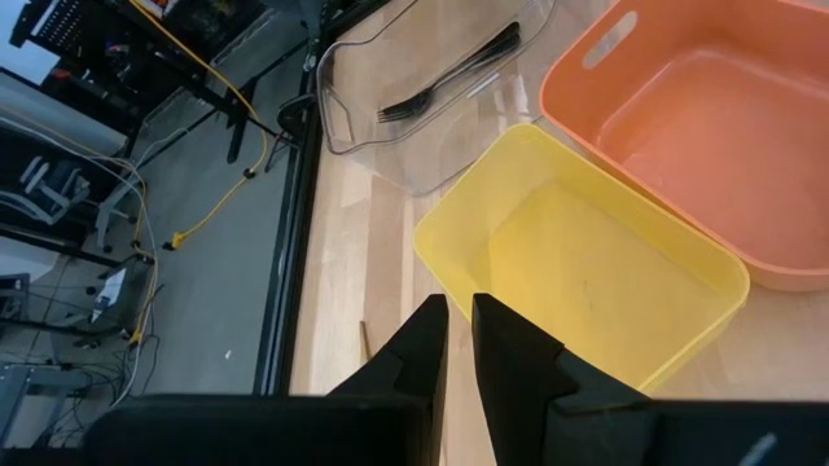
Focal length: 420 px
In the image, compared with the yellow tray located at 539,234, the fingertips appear lower.
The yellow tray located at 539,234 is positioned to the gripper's right.
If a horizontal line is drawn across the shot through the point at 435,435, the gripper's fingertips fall above it.
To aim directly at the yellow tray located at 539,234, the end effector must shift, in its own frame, down.
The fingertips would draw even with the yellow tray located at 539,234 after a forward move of 0.224m.
